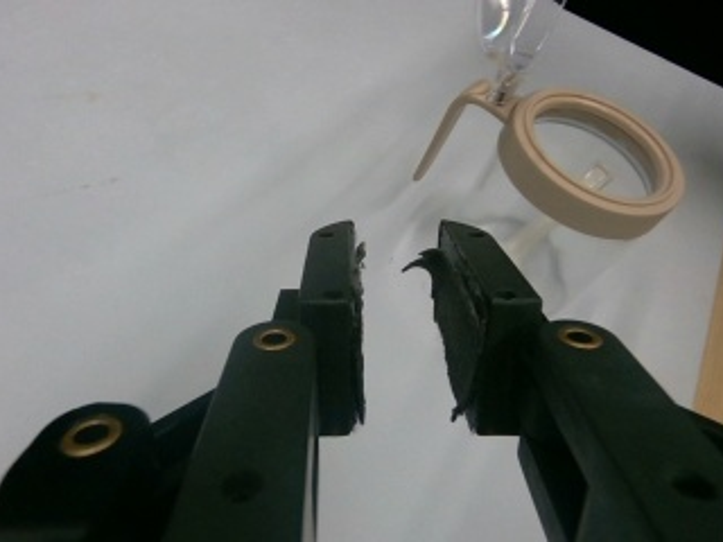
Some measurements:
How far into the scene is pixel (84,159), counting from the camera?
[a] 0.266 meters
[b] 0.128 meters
a
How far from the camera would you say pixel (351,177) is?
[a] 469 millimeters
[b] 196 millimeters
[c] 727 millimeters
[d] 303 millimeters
d
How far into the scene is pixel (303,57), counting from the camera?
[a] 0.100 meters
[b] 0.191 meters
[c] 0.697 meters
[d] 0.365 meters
d
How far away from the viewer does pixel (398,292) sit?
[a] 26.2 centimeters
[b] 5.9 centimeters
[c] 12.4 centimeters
a
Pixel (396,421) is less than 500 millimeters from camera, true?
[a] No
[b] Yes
b
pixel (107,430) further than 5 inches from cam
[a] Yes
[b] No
b
